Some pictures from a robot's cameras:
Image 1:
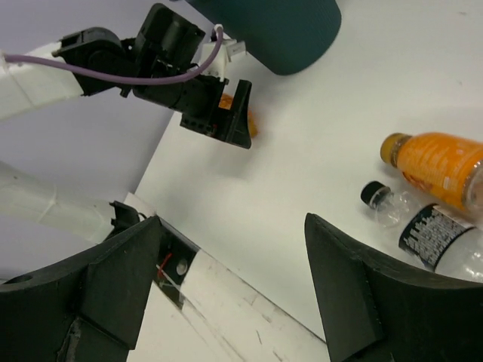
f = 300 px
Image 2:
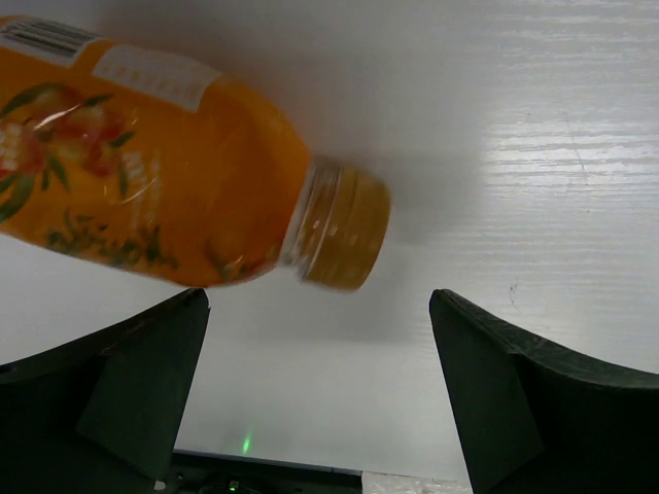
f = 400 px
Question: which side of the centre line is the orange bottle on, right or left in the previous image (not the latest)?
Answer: right

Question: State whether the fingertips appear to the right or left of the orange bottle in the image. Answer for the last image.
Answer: right

